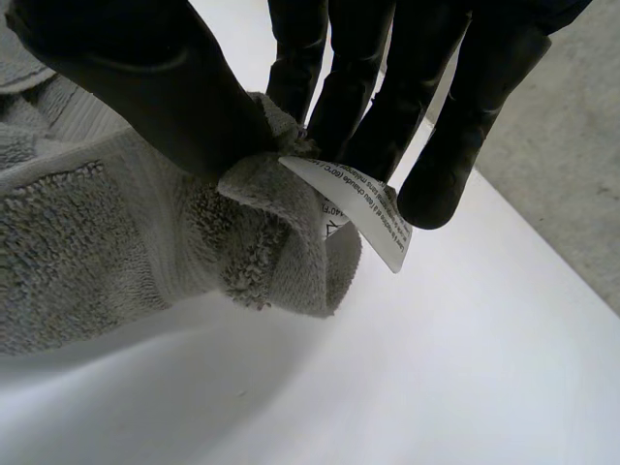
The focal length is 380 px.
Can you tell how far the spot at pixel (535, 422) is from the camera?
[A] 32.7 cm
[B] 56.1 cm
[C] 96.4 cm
[A] 32.7 cm
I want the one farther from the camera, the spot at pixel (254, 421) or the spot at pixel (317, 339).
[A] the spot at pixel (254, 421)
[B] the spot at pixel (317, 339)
[B] the spot at pixel (317, 339)
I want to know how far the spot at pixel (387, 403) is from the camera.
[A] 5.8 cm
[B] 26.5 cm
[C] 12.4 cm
[B] 26.5 cm
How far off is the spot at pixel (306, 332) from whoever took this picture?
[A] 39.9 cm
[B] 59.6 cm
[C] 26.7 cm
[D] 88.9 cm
[C] 26.7 cm
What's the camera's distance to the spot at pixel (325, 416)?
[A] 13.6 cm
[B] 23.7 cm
[B] 23.7 cm
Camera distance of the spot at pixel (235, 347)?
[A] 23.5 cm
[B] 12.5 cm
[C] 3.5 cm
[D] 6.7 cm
[A] 23.5 cm
